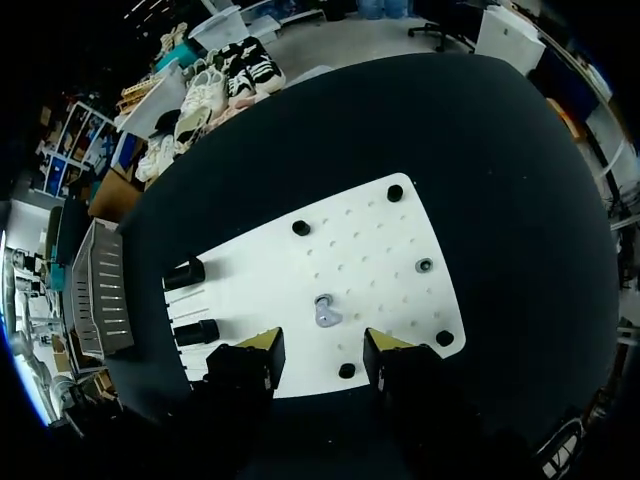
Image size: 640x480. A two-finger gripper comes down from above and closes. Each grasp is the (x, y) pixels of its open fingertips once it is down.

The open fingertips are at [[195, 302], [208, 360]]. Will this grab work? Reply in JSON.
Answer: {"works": true}

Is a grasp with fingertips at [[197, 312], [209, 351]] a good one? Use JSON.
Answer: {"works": true}

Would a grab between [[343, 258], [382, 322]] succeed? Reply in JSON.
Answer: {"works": false, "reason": "misses"}

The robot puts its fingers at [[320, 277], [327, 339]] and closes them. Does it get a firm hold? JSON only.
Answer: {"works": true}

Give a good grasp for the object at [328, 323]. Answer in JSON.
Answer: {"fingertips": [[308, 317], [353, 295]]}

